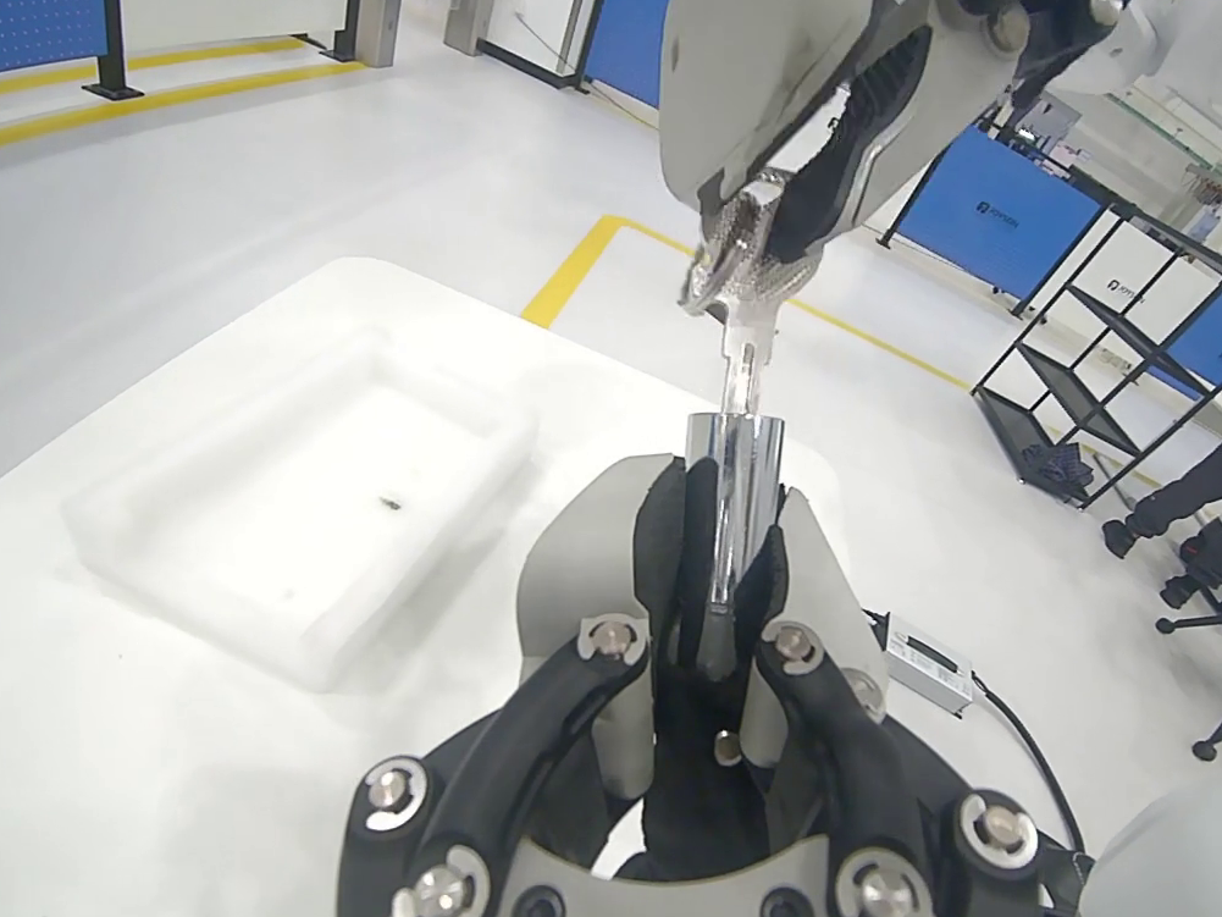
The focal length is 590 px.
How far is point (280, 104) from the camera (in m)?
2.31
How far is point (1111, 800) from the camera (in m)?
1.43
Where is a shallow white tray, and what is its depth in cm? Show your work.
Location: (278, 532)
Opposite edges: (221, 415), (416, 584)
Span in pixels = sqrt((416 - 221)^2 + (584 - 415)^2) = 258 px
Physical span ≈ 16.6 cm
Distance = focal length * physical span / span in pixels = 590 * 16.6 / 258 = 38.0 cm
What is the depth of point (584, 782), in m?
0.09
